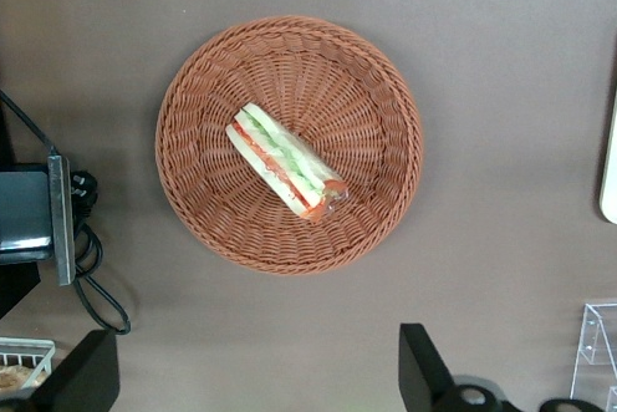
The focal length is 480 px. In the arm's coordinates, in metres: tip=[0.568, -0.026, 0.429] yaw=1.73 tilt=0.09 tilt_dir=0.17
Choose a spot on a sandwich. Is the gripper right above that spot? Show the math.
Sandwich: pixel (284, 159)
Spot straight below the gripper: (310, 127)
Gap right in the picture ~ -0.026 m
Gap up in the picture ~ -0.020 m
Picture right, in the arm's axes = (cos(yaw), sin(yaw)) = (cos(1.73), sin(1.73)) = (-0.159, 0.987)
Picture up, in the arm's axes = (-sin(yaw), cos(yaw)) = (-0.987, -0.159)
Move = gap right * picture right + gap up * picture up = -0.026 * (-0.159, 0.987) + (-0.020) * (-0.987, -0.159) = (0.024, -0.022) m
New position = tip + move = (0.568, -0.026) + (0.024, -0.022) = (0.592, -0.048) m
Distance to move = sqrt(0.024**2 + (-0.022)**2) = 0.033 m
Lined up (within 0.02 m)? 0.033 >= 0.02, so no
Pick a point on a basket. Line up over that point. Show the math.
Basket: pixel (208, 191)
Spot straight below the gripper: (310, 127)
Gap right in the picture ~ -0.124 m
Gap up in the picture ~ -0.075 m
Picture right, in the arm's axes = (cos(yaw), sin(yaw)) = (cos(1.73), sin(1.73)) = (-0.159, 0.987)
Picture up, in the arm's axes = (-sin(yaw), cos(yaw)) = (-0.987, -0.159)
Move = gap right * picture right + gap up * picture up = -0.124 * (-0.159, 0.987) + (-0.075) * (-0.987, -0.159) = (0.094, -0.110) m
New position = tip + move = (0.568, -0.026) + (0.094, -0.110) = (0.662, -0.136) m
Distance to move = sqrt(0.094**2 + (-0.110)**2) = 0.145 m
Lined up before the move (within 0.02 m)? 0.145 >= 0.02, so no
